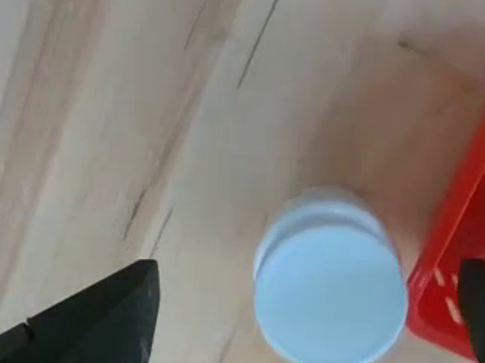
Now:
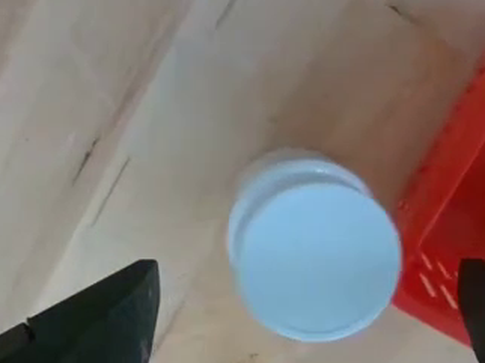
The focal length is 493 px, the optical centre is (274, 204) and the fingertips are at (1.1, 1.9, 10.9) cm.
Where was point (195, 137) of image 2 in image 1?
[229, 184]
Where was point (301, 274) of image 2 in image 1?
[315, 310]
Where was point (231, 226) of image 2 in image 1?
[255, 267]
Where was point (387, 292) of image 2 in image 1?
[399, 321]
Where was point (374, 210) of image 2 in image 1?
[376, 246]
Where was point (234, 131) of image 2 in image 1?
[264, 176]
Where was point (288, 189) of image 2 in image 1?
[300, 231]
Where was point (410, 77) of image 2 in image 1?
[427, 108]
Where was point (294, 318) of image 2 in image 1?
[312, 352]
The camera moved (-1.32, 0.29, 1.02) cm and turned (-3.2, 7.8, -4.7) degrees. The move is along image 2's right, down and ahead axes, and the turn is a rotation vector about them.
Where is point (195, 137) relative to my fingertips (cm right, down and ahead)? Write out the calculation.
Same point in image 1: (229, 184)
Lens distortion: small
Without the rotation = (229, 184) rotated by (3.2, -7.8, 4.7) degrees = (163, 149)
Parallax in x = 163 - 195 = -32 px
Pixels from centre = 163 - 274 = -111 px
Depth = (focal length · move right - pixels from centre · move ahead) / parallax = (493 · (-1.32) - (-111) · 1.02) / (-32) = (-650.76 - (-113.22)) / (-32) = -537.54 / (-32) = 16.8 cm
Right of the camera = (x - centre x) · depth / focal length = (195 - 274) · 16.8 / 493 = -2.7 cm
Down from the camera = (y - centre y) · depth / focal length = (137 - 204) · 16.8 / 493 = -2.3 cm
Offset = (right, down, depth) - fingertips = (-2.7, -2.3, 16.8) - (1.1, 1.9, 10.9) = (-3.8, -4.2, 5.9) cm
Between the fingers? no
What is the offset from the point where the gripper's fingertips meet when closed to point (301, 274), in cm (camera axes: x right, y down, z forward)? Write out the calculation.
Same point in image 1: (315, 310)
Lens distortion: small
Without the rotation = (315, 310) rotated by (3.2, -7.8, 4.7) degrees = (240, 282)
Parallax in x = 240 - 301 = -61 px
Pixels from centre = 240 - 274 = -34 px
Depth = (focal length · move right - pixels from centre · move ahead) / parallax = (493 · (-1.32) - (-34) · 1.02) / (-61) = (-650.76 - (-34.68)) / (-61) = -616.08 / (-61) = 10.1 cm
Right of the camera = (x - centre x) · depth / focal length = (301 - 274) · 10.1 / 493 = 0.6 cm
Down from the camera = (y - centre y) · depth / focal length = (274 - 204) · 10.1 / 493 = 1.4 cm
Offset = (right, down, depth) - fingertips = (0.6, 1.4, 10.1) - (1.1, 1.9, 10.9) = (-0.5, -0.5, -0.8) cm
Between the fingers? yes
